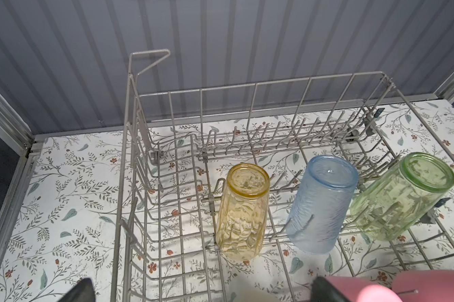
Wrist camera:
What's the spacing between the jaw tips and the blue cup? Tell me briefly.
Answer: 10.8 inches, roughly.
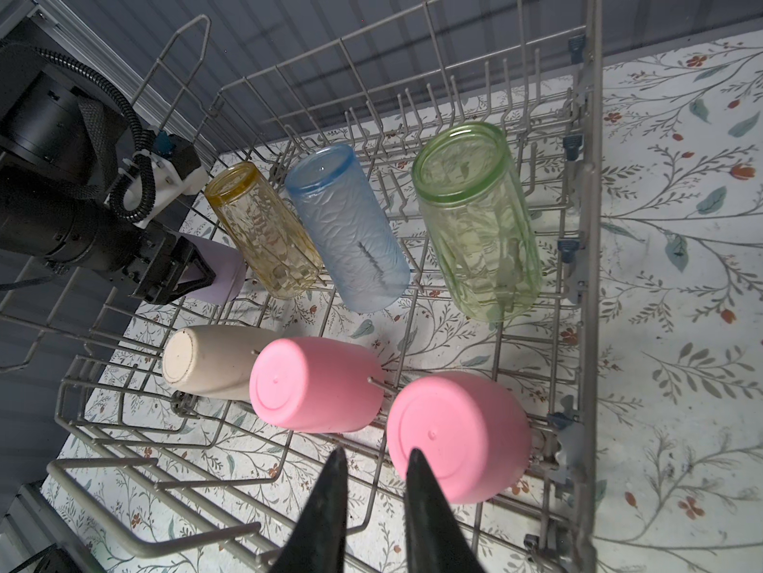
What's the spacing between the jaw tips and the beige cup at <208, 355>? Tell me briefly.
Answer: 10.0 inches, roughly.
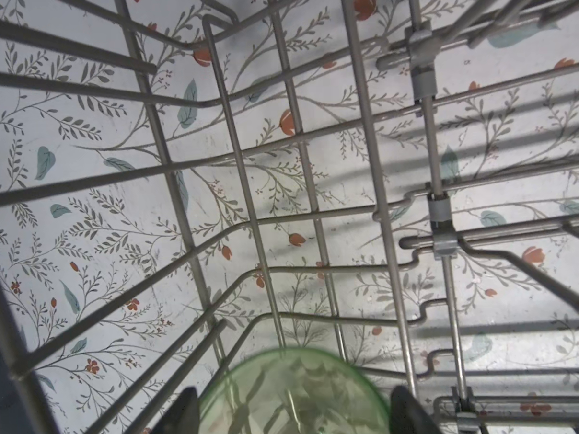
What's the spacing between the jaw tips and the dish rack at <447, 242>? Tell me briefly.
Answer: 4.2 inches, roughly.
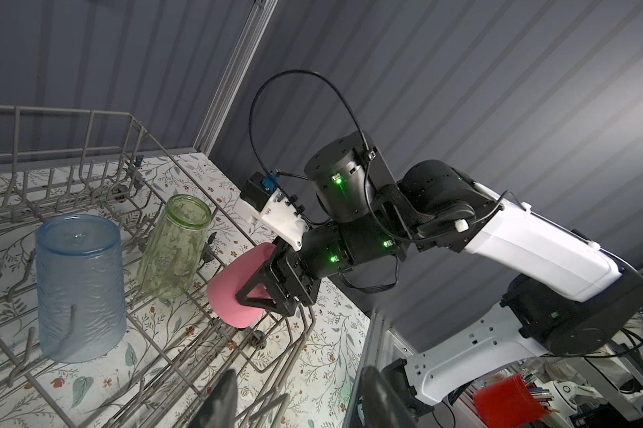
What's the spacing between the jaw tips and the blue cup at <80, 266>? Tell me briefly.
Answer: 10.2 inches, roughly.
